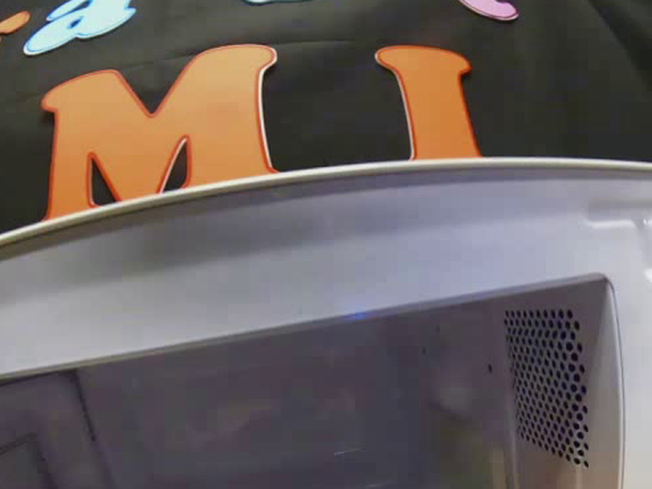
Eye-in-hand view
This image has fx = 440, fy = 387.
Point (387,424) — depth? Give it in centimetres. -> Depth: 28.3 centimetres.
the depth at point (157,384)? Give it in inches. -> I'd estimate 11.6 inches.
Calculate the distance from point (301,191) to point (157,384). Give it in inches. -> Best guess: 11.2 inches.
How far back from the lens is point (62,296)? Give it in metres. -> 0.068 metres or so.
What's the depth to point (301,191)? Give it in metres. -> I'd estimate 0.077 metres.
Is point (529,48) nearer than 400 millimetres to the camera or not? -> No.
